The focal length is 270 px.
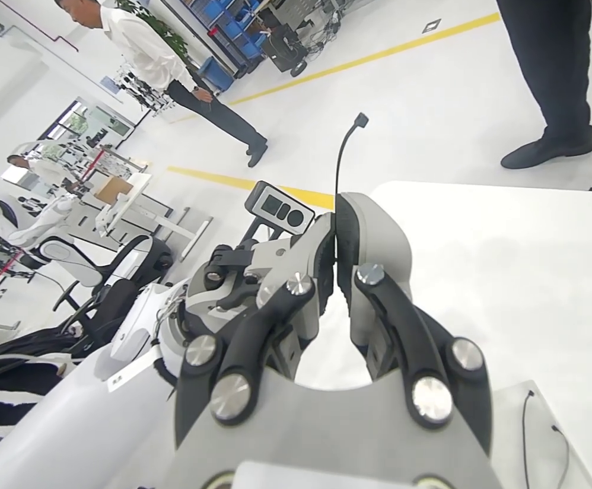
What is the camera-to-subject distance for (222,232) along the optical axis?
250.5 centimetres

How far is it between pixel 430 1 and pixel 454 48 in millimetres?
915

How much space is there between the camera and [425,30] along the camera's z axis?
1791mm

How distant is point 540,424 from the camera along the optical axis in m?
0.255

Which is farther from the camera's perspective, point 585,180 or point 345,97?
point 345,97

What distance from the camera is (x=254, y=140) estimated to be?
256.3 cm

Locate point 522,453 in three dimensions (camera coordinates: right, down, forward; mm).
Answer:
(224, 203, 258)

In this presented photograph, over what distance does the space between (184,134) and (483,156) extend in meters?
5.527

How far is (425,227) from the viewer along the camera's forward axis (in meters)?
0.427

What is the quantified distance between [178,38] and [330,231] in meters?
6.121

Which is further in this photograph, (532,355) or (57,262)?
(57,262)

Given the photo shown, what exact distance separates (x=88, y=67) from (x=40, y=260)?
4.824 m

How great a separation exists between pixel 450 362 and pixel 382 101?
213.6 centimetres

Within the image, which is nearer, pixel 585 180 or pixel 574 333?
pixel 574 333

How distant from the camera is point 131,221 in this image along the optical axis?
3.269 meters

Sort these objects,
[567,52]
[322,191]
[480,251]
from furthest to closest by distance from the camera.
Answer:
1. [322,191]
2. [567,52]
3. [480,251]

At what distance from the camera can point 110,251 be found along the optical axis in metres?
3.183

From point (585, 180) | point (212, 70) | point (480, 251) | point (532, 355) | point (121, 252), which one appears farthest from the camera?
point (212, 70)

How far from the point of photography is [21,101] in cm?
494.5

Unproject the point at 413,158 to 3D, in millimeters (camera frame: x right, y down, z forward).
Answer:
(671, -495, 1372)

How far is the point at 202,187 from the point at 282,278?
355.8 cm

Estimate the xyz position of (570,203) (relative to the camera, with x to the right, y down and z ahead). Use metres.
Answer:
(0.365, -0.054, 0.296)

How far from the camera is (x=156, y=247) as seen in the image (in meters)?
2.757
